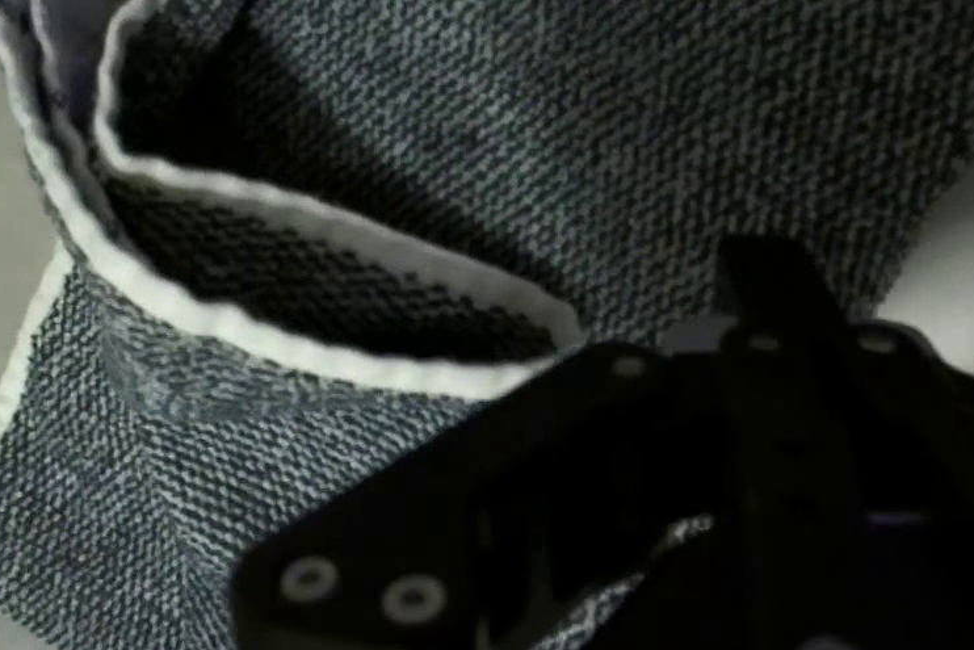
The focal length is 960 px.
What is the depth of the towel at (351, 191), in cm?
19.8
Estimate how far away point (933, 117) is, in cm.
19.1
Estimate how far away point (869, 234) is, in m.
0.195
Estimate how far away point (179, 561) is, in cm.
24.5
